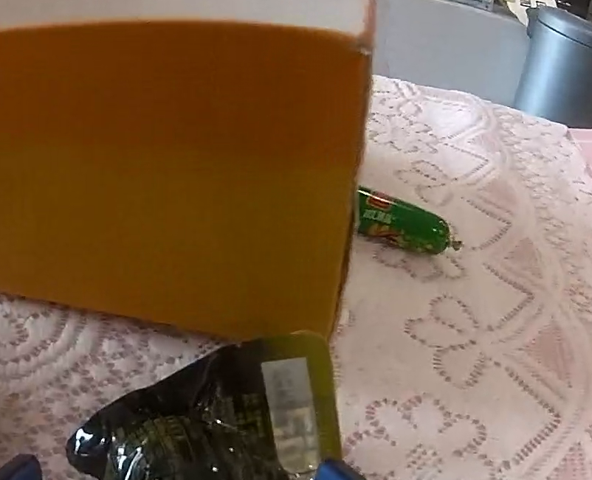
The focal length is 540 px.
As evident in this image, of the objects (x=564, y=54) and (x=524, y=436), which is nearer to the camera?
(x=524, y=436)

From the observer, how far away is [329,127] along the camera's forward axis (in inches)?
5.74

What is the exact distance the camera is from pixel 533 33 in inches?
55.16

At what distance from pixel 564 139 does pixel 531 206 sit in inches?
6.68

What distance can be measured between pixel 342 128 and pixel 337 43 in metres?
0.024

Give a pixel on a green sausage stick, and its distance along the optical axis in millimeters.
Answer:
[406, 222], 280 millimeters

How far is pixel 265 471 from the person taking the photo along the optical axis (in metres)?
0.161

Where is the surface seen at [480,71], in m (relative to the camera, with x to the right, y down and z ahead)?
(0.571, -0.519, 1.565)

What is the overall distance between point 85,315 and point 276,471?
0.352 feet

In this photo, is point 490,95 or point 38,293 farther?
point 490,95

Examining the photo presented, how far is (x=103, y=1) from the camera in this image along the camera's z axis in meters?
0.331

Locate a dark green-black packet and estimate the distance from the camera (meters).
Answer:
(195,465), 0.144 meters

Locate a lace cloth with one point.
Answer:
(520,369)

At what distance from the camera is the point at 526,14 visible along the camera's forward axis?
4.742 ft

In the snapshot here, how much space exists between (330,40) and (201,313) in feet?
0.359

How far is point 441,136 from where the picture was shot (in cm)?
41.5

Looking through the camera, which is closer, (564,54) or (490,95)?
(564,54)

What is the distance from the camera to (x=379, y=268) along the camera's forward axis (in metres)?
0.276

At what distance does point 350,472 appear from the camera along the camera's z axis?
4.65 inches

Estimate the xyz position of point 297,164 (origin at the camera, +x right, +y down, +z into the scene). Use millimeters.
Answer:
(1, -21, 154)
